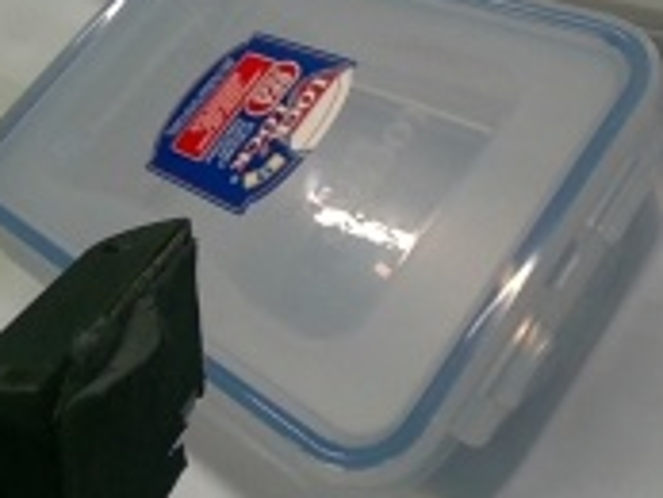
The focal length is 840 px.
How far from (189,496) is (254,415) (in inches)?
3.69

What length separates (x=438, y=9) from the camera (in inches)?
8.54

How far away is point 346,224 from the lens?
19.2 cm

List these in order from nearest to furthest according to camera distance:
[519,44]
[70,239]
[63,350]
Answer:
[63,350] → [519,44] → [70,239]

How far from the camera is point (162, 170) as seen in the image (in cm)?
23.0

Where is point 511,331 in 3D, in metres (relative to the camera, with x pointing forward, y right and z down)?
(0.168, 0.037, 0.017)

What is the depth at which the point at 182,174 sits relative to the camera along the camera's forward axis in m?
0.225

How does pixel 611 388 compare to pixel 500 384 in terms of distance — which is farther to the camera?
pixel 611 388

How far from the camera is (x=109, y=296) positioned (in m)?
0.070

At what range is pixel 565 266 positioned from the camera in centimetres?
17.3

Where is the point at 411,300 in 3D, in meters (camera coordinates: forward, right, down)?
(0.176, 0.018, 0.011)

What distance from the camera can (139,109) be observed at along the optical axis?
249mm

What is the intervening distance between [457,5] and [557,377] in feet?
0.344

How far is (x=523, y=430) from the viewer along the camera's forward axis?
224 millimetres

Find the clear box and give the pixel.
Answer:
[320, 201]

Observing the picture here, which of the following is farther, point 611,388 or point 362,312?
point 611,388

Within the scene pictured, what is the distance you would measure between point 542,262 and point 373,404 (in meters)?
0.045

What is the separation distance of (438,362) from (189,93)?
4.62 inches
